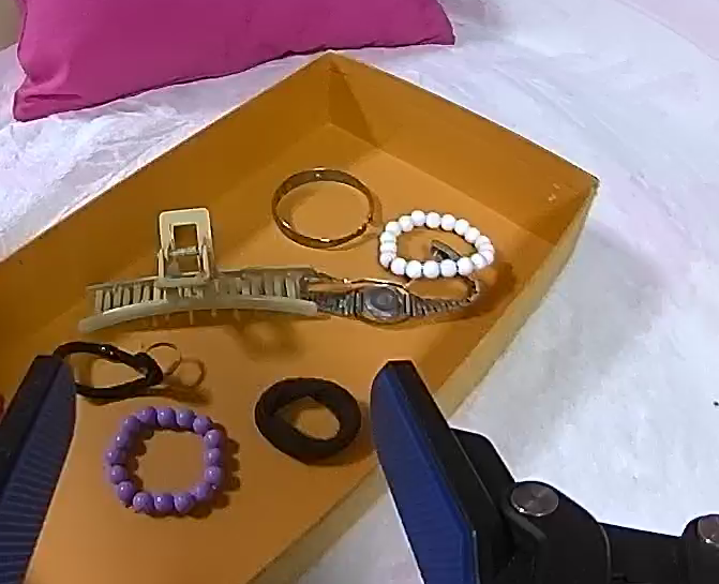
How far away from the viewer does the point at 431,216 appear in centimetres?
39.5

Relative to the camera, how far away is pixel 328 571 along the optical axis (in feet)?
0.901

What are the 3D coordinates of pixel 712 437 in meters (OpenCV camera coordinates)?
(0.206, 0.088, 0.336)

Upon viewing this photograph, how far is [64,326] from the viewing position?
0.337 meters

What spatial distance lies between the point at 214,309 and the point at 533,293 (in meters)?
0.165

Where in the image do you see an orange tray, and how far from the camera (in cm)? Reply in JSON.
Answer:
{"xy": [542, 272], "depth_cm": 31.8}

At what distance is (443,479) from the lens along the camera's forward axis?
95 mm

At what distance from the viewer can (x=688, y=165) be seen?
497 mm

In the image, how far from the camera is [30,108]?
447mm

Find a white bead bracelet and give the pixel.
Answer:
(437,249)

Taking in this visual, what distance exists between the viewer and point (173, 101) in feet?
1.561

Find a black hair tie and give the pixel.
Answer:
(309, 418)

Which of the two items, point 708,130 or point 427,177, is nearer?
point 427,177

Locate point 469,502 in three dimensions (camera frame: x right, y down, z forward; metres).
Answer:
(0.017, 0.030, 0.090)

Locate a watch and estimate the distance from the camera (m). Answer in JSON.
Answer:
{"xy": [384, 300], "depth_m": 0.353}

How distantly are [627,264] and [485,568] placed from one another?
36.9 centimetres

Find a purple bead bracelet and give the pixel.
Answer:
(169, 458)

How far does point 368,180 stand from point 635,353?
0.203 m

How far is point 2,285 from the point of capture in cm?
29.9

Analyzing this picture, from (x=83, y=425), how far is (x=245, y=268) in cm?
12.9

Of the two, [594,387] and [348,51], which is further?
[348,51]

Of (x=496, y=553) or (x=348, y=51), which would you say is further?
(x=348, y=51)

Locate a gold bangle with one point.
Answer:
[325, 206]
